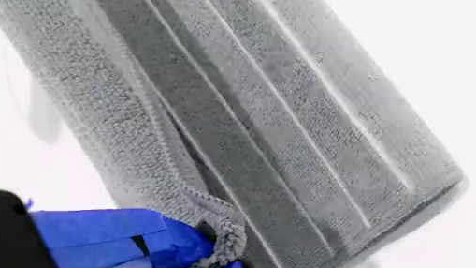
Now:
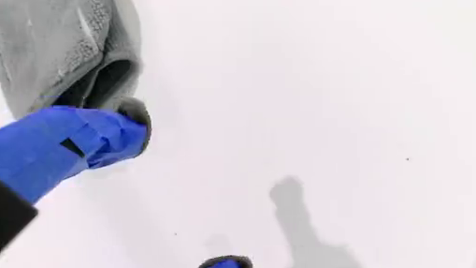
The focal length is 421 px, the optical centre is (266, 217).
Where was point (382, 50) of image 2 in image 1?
out of view
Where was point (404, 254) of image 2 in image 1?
out of view
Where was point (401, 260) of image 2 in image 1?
out of view
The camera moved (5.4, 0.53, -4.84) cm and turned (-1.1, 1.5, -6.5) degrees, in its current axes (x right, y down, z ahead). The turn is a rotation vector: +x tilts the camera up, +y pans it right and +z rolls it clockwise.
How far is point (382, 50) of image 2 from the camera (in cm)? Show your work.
Match in image 1: out of view, so can't triangulate
Depth ≈ 18.5 cm
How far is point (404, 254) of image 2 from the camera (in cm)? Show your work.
Match in image 1: out of view, so can't triangulate
Depth ≈ 19.9 cm
